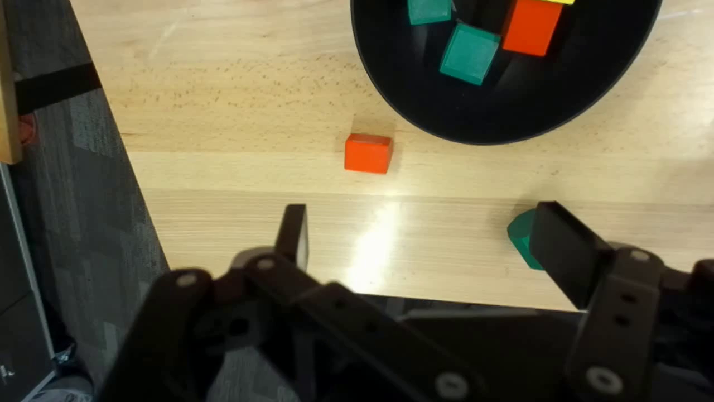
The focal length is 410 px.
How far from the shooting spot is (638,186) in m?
0.333

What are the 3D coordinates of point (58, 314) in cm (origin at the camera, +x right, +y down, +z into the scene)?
(-148.9, 55.0, 203.7)

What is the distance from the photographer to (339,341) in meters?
0.084

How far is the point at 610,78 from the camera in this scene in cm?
23.5

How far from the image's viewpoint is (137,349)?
0.082 metres

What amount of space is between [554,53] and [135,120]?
376 millimetres

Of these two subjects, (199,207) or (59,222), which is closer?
(199,207)

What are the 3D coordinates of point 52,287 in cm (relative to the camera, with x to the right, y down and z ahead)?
(-145.0, 40.0, 194.3)

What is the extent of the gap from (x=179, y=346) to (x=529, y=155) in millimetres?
319

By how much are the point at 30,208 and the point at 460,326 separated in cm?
214.6

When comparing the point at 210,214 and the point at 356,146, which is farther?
the point at 210,214

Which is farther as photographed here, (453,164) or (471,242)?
(471,242)

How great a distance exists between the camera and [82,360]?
219.2 cm

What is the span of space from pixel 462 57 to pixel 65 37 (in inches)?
59.85

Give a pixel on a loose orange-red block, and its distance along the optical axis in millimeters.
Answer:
(367, 156), 348 millimeters

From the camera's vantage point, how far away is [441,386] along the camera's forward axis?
67 mm

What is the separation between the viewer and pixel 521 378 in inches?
3.06

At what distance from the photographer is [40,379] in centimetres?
189.0
